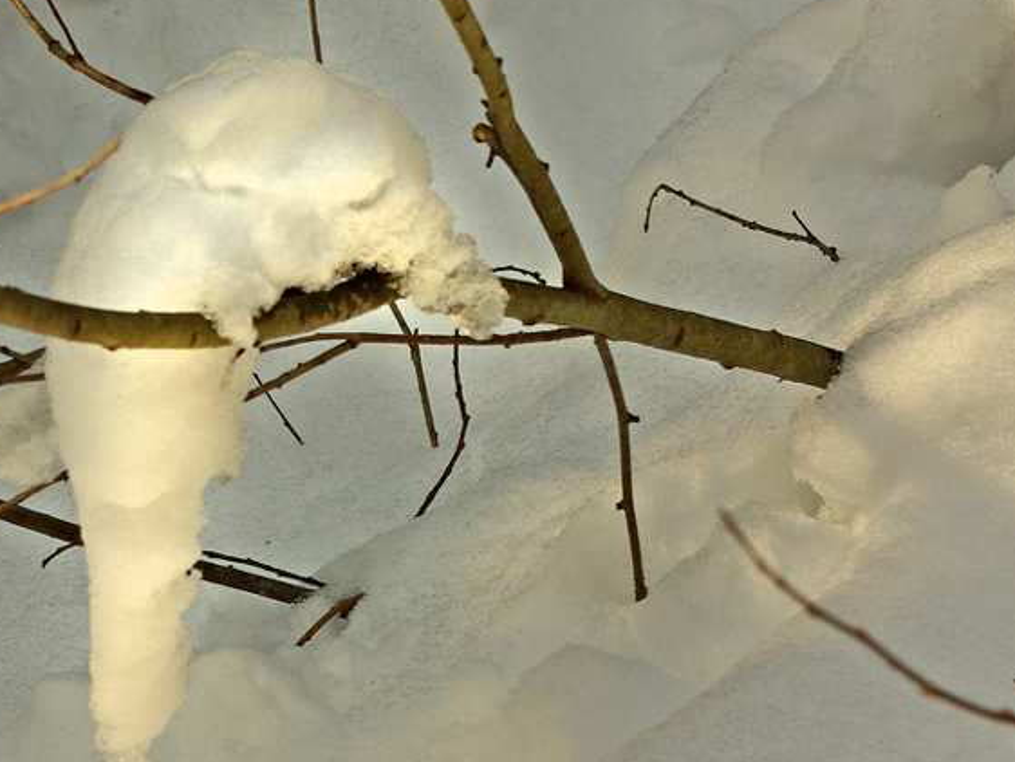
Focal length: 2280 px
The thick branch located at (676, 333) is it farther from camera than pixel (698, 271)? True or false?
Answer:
False.
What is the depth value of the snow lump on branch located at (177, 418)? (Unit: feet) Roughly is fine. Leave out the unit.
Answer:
3
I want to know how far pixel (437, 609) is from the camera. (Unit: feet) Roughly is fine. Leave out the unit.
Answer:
4
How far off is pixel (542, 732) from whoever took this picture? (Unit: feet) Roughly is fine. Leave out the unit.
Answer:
4
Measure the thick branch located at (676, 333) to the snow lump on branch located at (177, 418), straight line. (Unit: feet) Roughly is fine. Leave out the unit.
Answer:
1
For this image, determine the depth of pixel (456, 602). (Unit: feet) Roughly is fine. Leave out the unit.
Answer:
4
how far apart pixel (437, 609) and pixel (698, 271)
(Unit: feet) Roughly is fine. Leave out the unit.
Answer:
1
